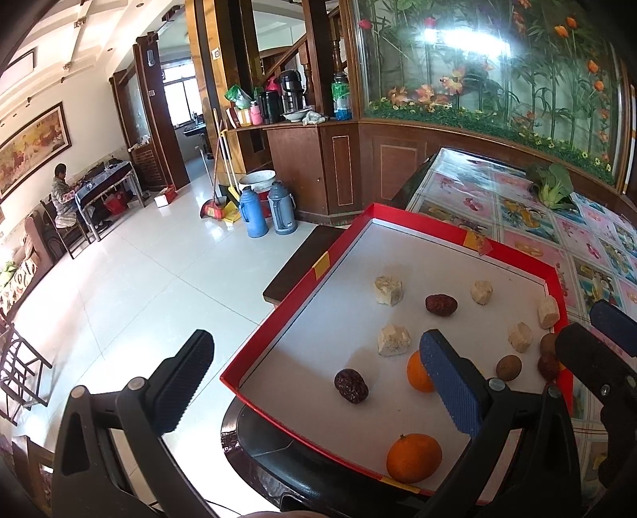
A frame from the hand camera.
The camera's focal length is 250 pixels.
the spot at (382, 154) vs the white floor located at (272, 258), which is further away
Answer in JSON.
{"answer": "white floor located at (272, 258)"}
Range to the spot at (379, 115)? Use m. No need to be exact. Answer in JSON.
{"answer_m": 1.2}
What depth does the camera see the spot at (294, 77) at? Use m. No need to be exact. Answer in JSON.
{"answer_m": 1.3}
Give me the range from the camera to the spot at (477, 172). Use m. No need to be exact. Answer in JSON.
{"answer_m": 0.5}
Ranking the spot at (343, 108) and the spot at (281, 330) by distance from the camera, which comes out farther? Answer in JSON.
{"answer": "spot at (343, 108)"}
